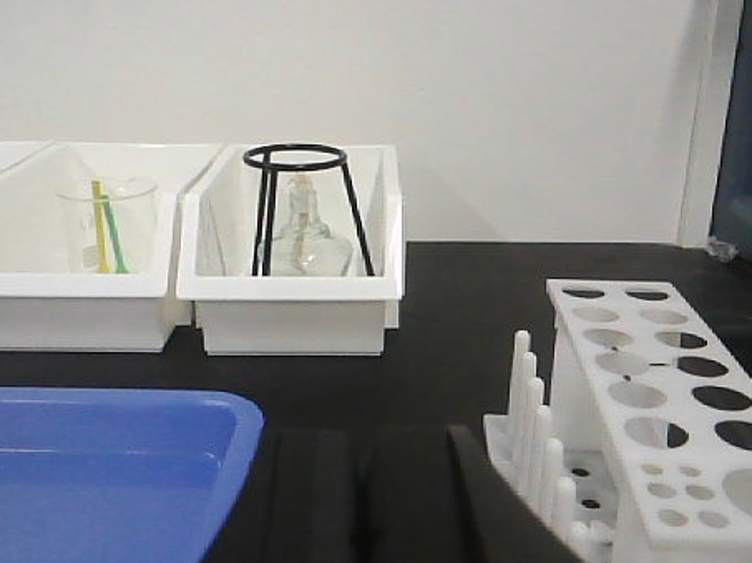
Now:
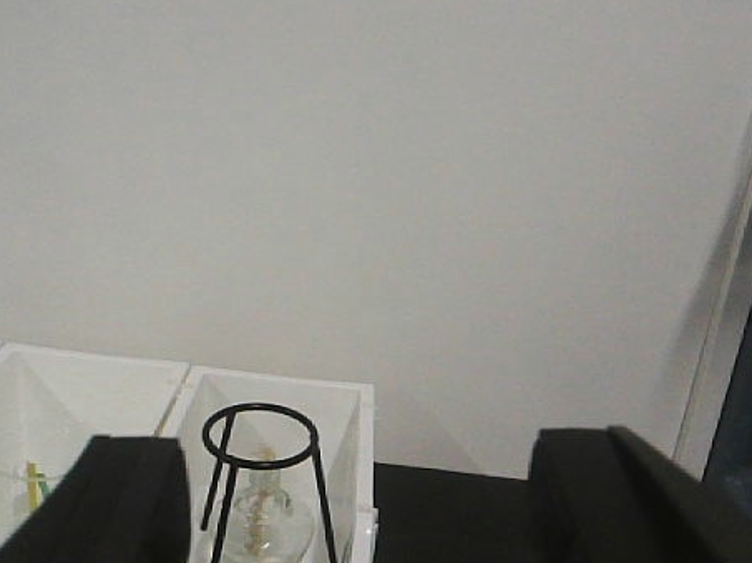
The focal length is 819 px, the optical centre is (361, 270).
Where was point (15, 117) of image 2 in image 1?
out of view
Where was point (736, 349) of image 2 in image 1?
[729, 81]
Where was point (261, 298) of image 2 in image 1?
[283, 88]
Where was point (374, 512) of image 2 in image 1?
[403, 193]
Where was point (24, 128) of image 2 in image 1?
out of view
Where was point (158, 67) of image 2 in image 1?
out of view
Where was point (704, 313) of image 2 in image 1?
[697, 51]
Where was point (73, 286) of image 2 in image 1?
[111, 96]
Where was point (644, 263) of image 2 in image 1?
[635, 8]
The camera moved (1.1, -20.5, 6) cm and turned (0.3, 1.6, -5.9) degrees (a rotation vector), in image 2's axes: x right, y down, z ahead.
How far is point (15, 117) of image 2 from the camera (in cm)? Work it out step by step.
Same point in image 1: out of view, so can't triangulate
Estimated depth ~ 69.1 cm
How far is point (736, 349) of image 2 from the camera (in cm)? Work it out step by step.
Same point in image 1: (729, 81)
Lens distortion: small
Corrected for the turn = (729, 81) rotated by (-0.3, -1.6, 5.9) degrees = (718, 125)
Shift in y = 125 - 349 = -224 px
Pixels from centre = 125 - 270 = -145 px
Depth = (focal length * move down - pixels from centre * move ahead) / shift = (819 * (-20.5) - (-145) * 6) / (-224) = (-16789.5 - (-870)) / (-224) = -15919.5 / (-224) = 71.1 cm
